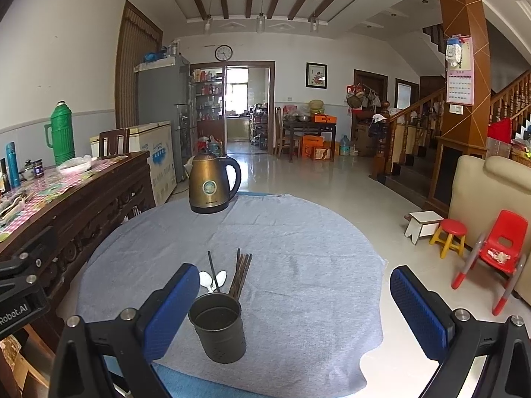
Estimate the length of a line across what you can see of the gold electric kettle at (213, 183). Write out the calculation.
True size ≈ 22.1 cm
Endpoints: (209, 152), (218, 211)
Apparent size = √((218 - 209)² + (211 - 152)²) = 60 px
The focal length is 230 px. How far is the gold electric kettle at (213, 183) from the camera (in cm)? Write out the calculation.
Distance from the camera = focal length × true size / apparent size = 230 × 22.1 / 60 = 84.7 cm
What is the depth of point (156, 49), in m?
2.771
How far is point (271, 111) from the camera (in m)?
4.645
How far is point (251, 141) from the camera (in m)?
5.095
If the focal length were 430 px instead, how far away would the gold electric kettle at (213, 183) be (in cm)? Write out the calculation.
Distance from the camera = focal length × true size / apparent size = 430 × 22.1 / 60 = 158.4 cm
